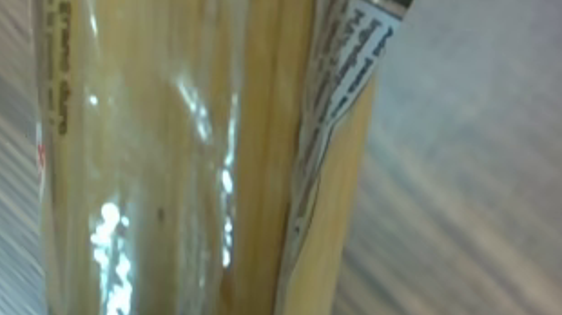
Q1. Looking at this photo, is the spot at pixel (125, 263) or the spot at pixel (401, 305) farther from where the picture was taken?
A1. The spot at pixel (401, 305)

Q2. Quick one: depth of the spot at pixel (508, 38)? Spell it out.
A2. Twenty centimetres

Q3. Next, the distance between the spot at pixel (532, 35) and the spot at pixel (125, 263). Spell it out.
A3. Eighteen centimetres

